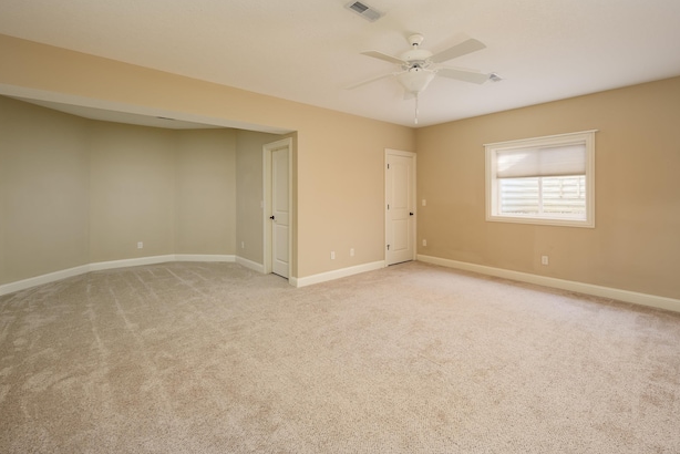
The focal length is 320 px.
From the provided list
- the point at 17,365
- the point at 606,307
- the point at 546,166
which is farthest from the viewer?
the point at 546,166

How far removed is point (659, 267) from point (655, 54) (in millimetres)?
2376

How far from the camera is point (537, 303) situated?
155 inches

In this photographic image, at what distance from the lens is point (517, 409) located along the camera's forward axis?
78.7 inches

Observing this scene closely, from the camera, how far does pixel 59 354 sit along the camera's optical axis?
2.65 m

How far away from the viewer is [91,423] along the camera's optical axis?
1.85m

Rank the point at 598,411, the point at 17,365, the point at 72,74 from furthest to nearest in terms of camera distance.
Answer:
1. the point at 72,74
2. the point at 17,365
3. the point at 598,411

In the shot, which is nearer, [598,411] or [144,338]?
[598,411]

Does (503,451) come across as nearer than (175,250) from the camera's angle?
Yes

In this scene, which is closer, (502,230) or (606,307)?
(606,307)

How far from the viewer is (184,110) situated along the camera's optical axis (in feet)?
11.9

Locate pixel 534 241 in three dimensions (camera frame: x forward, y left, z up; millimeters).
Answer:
(4888, -2955, -228)

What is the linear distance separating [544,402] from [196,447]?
6.93ft

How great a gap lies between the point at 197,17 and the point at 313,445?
3.04 metres

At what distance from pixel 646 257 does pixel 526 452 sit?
3628 mm

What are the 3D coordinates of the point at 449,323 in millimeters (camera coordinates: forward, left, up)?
(3323, -1131, -1006)

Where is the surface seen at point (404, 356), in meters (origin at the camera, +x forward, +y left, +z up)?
(2.66, -0.54, -1.07)

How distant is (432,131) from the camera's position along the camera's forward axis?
6163mm

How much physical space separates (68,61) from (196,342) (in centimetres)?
286

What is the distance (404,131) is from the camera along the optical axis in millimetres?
6271

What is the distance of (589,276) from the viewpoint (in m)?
4.35

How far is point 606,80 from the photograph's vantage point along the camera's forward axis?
3747mm

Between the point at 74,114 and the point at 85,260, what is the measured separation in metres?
2.43
